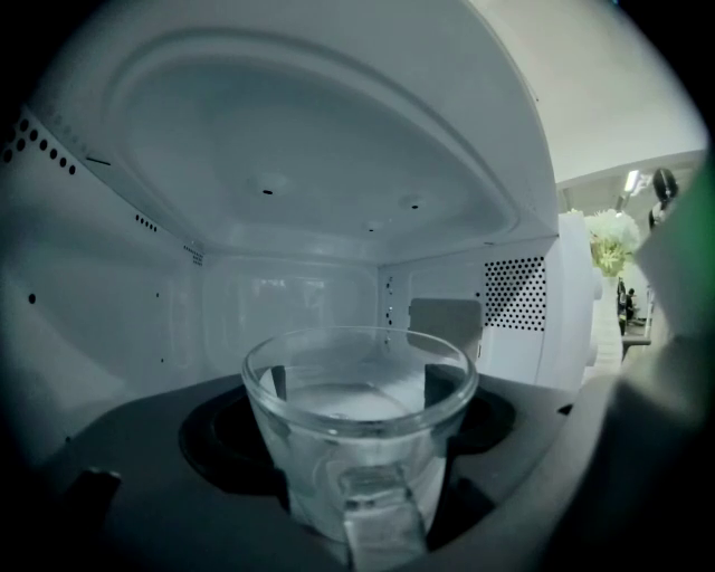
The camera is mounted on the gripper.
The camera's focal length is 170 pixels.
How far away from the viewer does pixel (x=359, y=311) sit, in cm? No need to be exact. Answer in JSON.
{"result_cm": 30}
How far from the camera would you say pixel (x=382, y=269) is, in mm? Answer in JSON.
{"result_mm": 302}
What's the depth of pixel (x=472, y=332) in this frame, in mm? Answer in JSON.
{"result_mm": 159}
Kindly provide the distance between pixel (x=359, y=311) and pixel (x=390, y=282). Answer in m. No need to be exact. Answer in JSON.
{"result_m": 0.08}
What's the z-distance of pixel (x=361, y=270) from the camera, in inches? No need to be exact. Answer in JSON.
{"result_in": 12}
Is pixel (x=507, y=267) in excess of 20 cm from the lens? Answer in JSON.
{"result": false}
